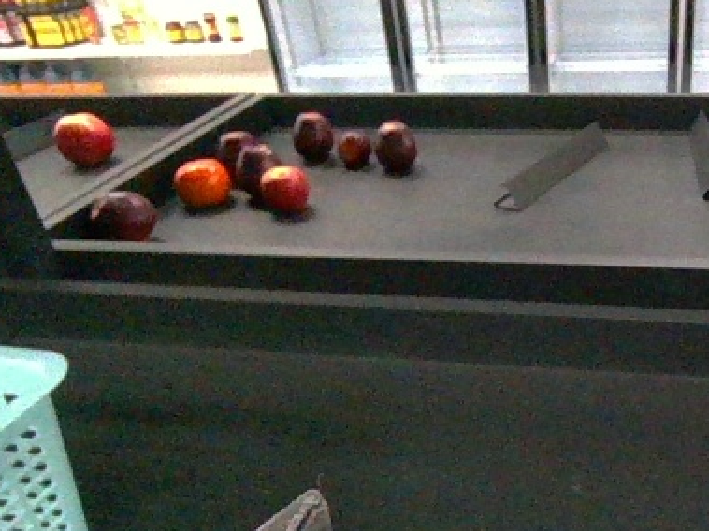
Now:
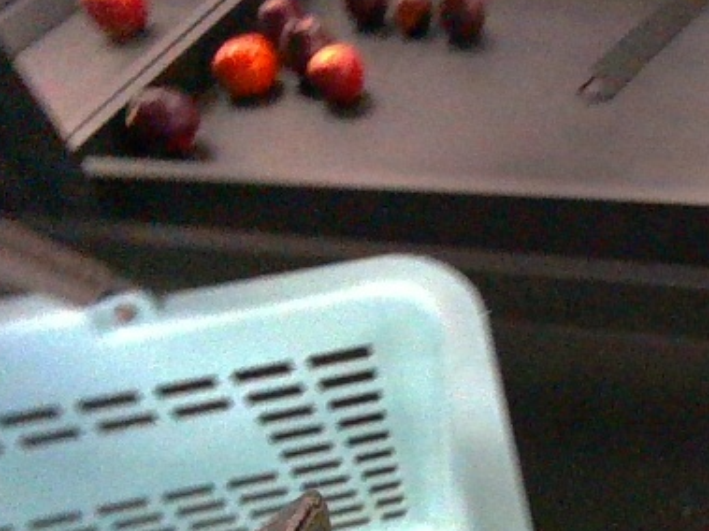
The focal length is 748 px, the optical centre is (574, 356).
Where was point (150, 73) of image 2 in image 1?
[116, 182]
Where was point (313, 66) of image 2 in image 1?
[265, 179]
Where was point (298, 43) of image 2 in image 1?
[253, 163]
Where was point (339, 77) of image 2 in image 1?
[287, 187]
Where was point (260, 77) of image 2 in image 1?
[217, 190]
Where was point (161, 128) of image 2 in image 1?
[123, 219]
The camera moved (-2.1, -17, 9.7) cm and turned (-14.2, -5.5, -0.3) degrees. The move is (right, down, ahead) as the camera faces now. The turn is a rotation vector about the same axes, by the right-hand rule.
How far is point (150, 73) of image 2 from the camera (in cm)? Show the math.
Match in image 1: (116, 182)
Lens distortion: small
Without the rotation = (116, 182) rotated by (14.2, 5.5, 0.3) degrees = (175, -16)
Disparity in y = -16 − 73 = -89 px
Pixels from centre = -16 − 356 = -372 px
Depth = (focal length × move down − pixels from centre × move ahead) ÷ disparity = (748 × (-17) − (-372) × 9.7) ÷ (-89) = (-12716 − (-3608.4)) ÷ (-89) = -9107.6 ÷ (-89) = 102.3 cm
